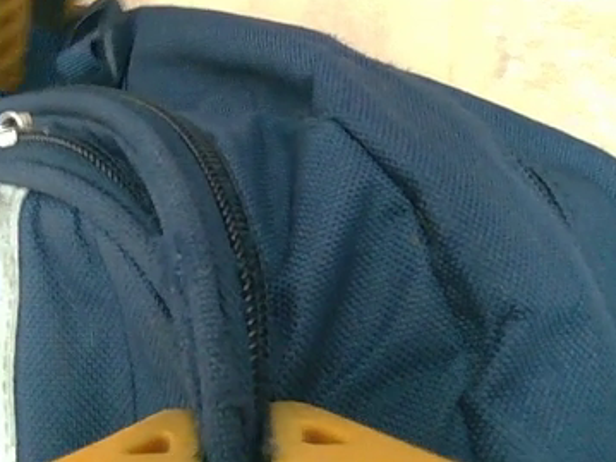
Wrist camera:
(1) Depth to the surface at x=410, y=59, please. In centimeters, please. Tell me briefly.
Solution: Depth: 26.1 centimeters.
(2) From the surface at x=328, y=12, how far is the surface at x=410, y=59? In centimeters, please. Tell me briefly.
Solution: approx 4.5 centimeters
(3) How far off is the surface at x=519, y=38 from whoever took this picture? In centimeters, please. Tell me briefly.
Solution: 24.5 centimeters.
(4) How far back from the lens is the surface at x=543, y=19? In centimeters, please. Tell me briefly.
Solution: Roughly 24.2 centimeters from the viewpoint.
(5) Which of these two is further from the camera: the surface at x=124, y=35, the surface at x=328, y=12? Tell me briefly.
Solution: The surface at x=328, y=12 is more distant.
(6) Measure how far the surface at x=543, y=19 and the surface at x=124, y=35 are from each other. In centimeters, please. Tell me briefly.
Solution: Best guess: 14.6 centimeters.
